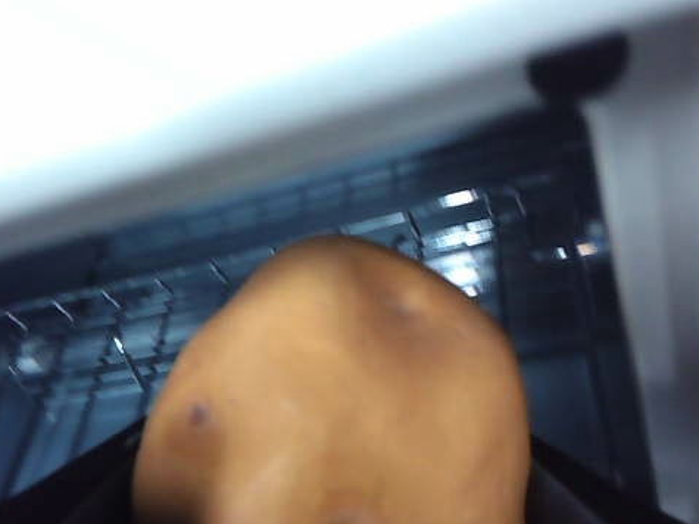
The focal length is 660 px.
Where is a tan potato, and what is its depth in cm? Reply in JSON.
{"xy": [333, 452], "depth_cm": 8.3}
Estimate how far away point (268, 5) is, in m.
0.063
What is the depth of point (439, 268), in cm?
25.2
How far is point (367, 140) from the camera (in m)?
0.070
